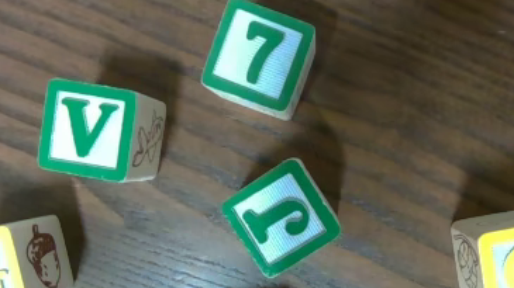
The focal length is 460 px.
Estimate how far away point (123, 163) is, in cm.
14.9
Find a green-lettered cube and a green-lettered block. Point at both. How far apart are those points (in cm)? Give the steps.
Green-lettered cube: pixel (102, 124), depth ~ 14.8 cm
Green-lettered block: pixel (280, 215), depth ~ 15.0 cm
Gap in the image plane ~ 6.5 cm
Depth gap = 15.0 - 14.8 = 0.2 cm
Total distance = sqrt(gap in the image plane**2 + depth gap**2) = sqrt(6.5**2 + 0.2**2) = 6.5 cm
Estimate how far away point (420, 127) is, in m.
0.18
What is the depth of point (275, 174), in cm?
14.9
